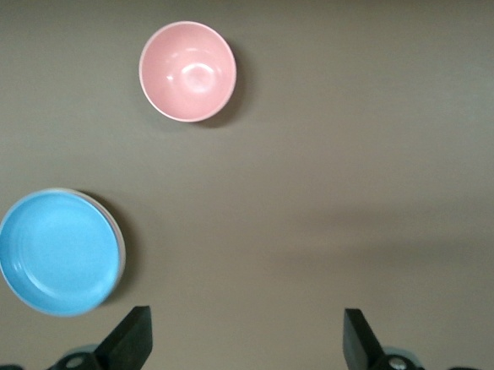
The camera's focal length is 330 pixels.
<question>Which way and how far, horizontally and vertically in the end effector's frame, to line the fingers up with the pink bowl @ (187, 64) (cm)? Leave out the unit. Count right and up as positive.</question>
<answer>[-11.5, 22.0]</answer>
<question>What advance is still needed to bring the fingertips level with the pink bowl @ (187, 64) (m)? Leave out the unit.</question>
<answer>0.356</answer>
